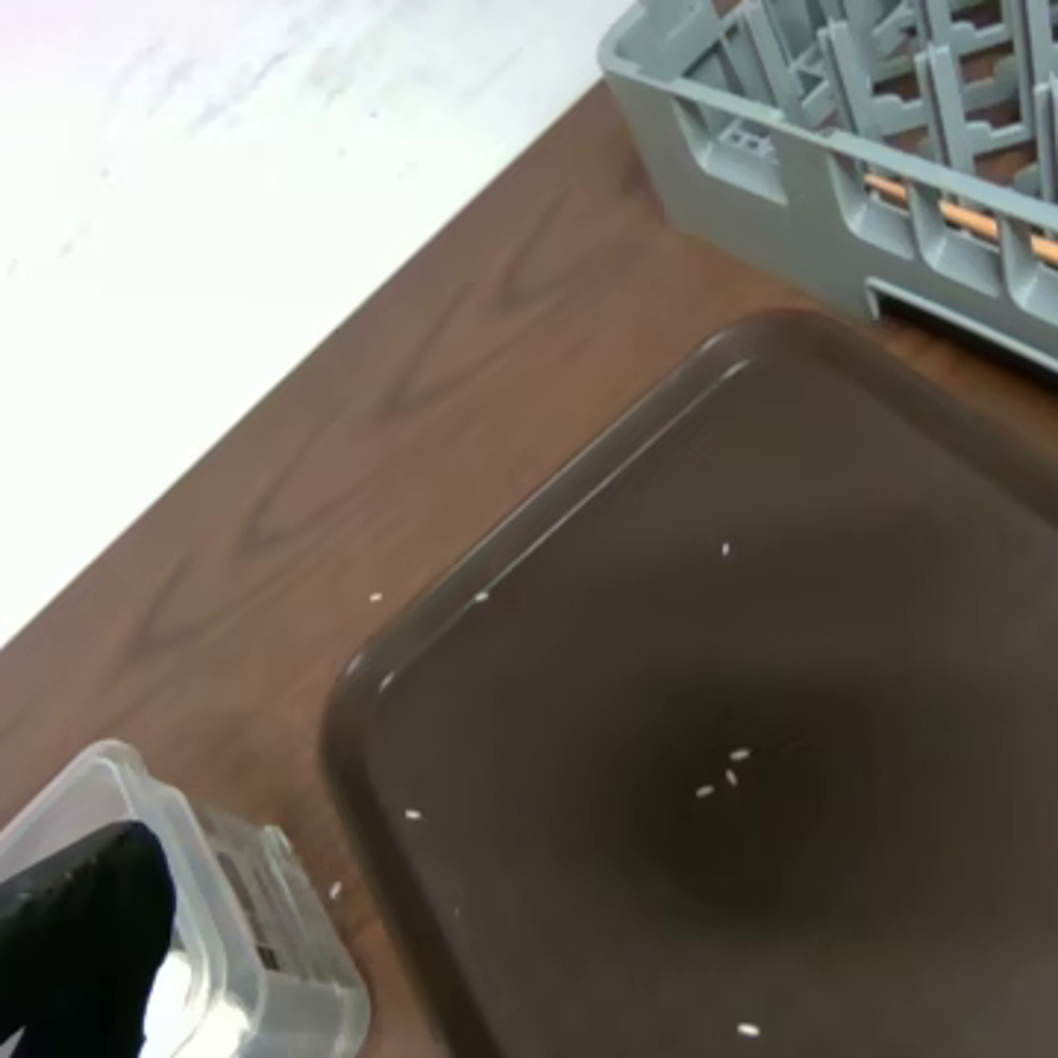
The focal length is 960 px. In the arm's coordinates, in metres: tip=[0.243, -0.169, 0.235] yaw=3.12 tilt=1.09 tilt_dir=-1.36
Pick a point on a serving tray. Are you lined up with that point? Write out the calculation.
Serving tray: at (1000, 648)
Where the gripper would land if it went straight down: below the image
Gap right in the image ~ 0.041 m
Gap up in the image ~ 0.127 m
Image right, in the arm's axes = (cos(yaw), sin(yaw)) = (cos(3.12), sin(3.12)) = (-1.000, 0.022)
Image up, in the arm's axes = (-sin(yaw), cos(yaw)) = (-0.022, -1.000)
Move = gap right * image right + gap up * image up = 0.041 * (-1.000, 0.022) + 0.127 * (-0.022, -1.000) = (-0.044, -0.126) m
New position = tip + move = (0.243, -0.169) + (-0.044, -0.126) = (0.199, -0.295) m
Length of the move = sqrt((-0.044)**2 + (-0.126)**2) = 0.133 m
Lined up (within 0.02 m)? 0.133 >= 0.02, so no
